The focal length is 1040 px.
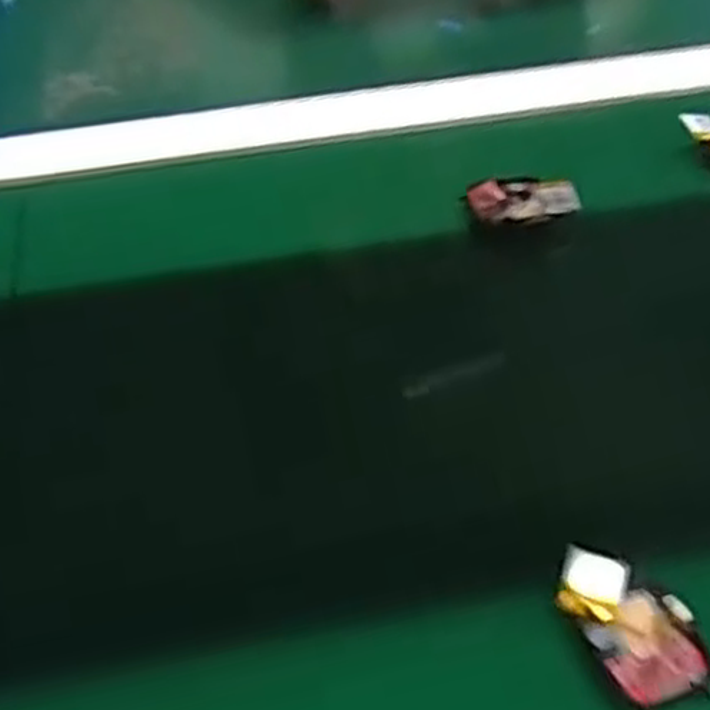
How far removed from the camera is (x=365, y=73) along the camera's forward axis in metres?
0.745

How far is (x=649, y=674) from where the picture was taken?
354 mm

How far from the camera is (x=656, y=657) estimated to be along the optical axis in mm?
356

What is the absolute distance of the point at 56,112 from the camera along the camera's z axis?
24.63 inches

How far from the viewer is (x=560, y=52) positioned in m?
0.734

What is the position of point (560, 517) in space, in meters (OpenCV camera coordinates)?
(0.172, 0.135, 0.887)

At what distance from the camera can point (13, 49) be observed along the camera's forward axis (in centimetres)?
71.3

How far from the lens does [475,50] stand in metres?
0.733

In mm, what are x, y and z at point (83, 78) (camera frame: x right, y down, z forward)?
(-167, -171, 633)

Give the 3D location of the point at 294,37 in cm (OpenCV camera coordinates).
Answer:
(-4.4, -22.9, 74.1)

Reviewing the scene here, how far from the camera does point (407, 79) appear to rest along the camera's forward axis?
74.3 cm

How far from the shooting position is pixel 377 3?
76.6cm

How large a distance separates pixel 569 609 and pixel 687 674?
0.043 m
